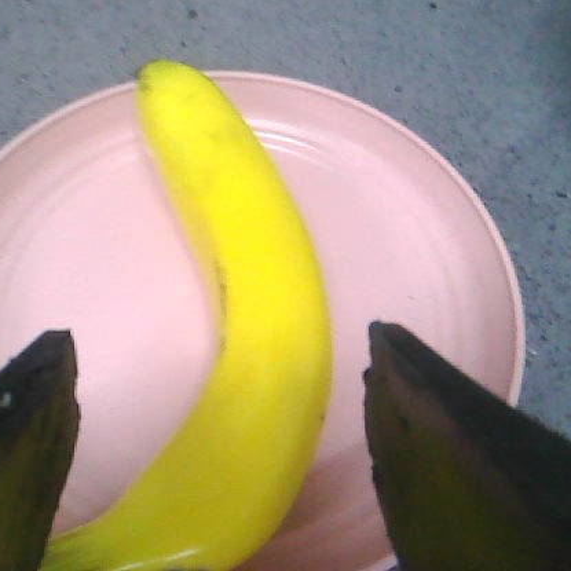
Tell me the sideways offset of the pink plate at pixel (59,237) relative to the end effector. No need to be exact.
Maybe 6 centimetres to the left.
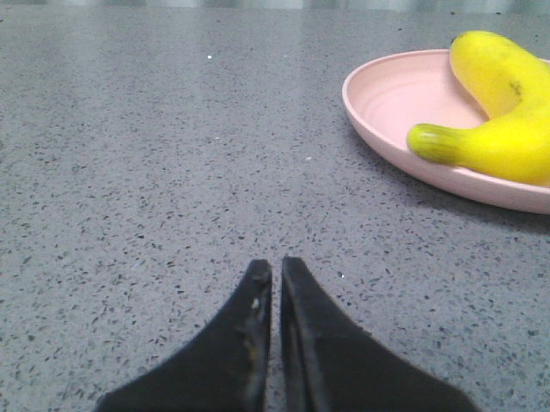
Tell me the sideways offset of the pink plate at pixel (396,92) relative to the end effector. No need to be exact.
Maybe 9 centimetres to the right.
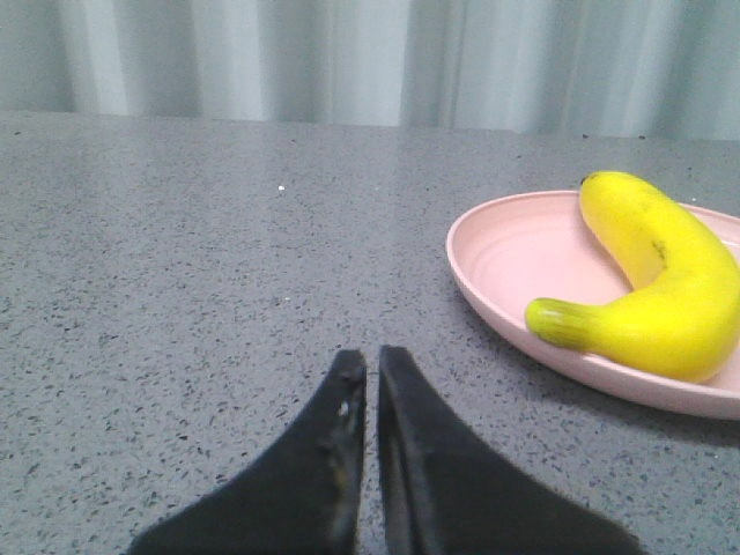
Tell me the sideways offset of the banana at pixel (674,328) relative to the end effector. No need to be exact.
Maybe 11 centimetres to the right.
